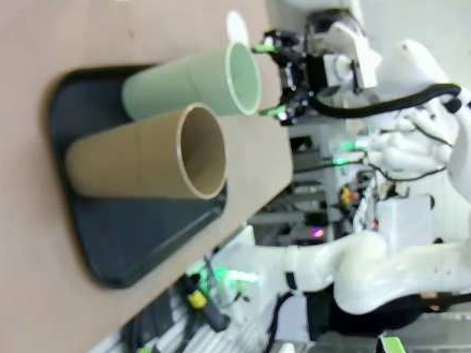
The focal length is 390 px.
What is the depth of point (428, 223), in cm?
232.8
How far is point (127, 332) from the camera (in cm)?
67.9
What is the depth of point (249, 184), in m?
0.801
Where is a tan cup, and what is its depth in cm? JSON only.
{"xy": [168, 155], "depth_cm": 31.4}
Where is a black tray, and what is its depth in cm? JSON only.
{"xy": [128, 235], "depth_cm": 48.0}
